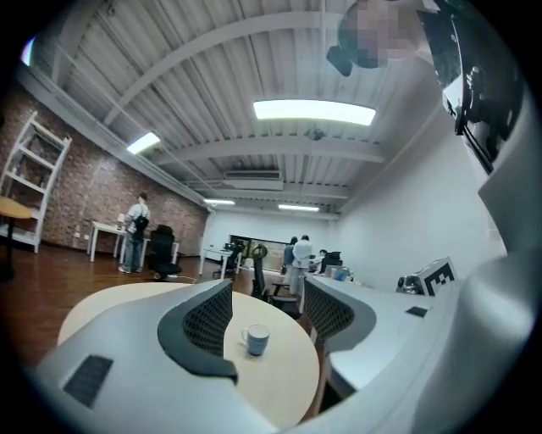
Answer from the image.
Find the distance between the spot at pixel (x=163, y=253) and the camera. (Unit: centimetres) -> 205.7 cm or so.
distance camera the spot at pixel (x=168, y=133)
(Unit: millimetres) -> It's roughly 2148 mm from the lens.
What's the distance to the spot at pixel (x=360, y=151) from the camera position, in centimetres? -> It's roughly 183.4 cm from the lens.
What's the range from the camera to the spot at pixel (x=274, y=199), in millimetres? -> That's 5554 mm.
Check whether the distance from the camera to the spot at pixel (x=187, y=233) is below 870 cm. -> Yes.
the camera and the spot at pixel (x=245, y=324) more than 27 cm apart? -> Yes.
